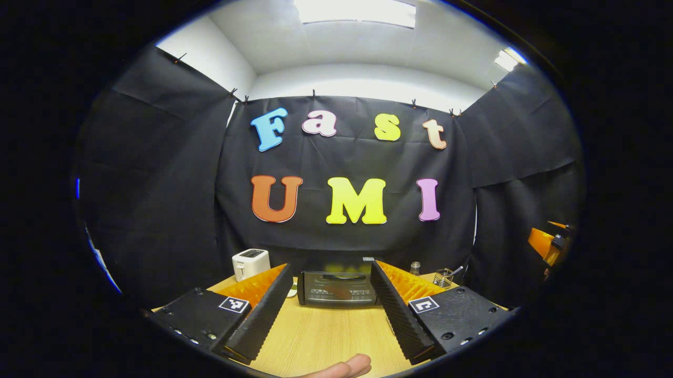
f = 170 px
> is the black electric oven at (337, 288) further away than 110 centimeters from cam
No
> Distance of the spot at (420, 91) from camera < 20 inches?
No
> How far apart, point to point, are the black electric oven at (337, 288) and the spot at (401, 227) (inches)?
22.0 inches
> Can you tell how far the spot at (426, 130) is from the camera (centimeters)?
100.5 centimeters
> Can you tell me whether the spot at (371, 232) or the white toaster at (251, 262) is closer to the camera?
The white toaster at (251, 262)
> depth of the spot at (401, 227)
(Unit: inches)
34.4 inches
